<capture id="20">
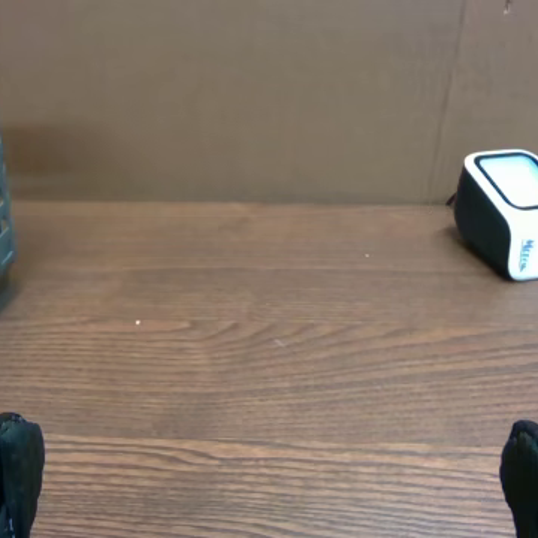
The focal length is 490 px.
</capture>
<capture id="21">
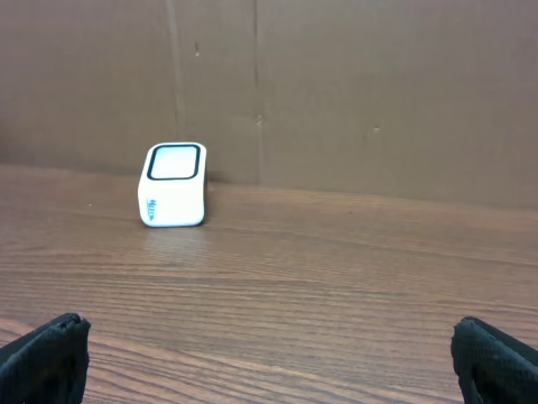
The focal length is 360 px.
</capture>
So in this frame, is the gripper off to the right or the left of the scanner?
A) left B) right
B
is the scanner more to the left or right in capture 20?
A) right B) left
A
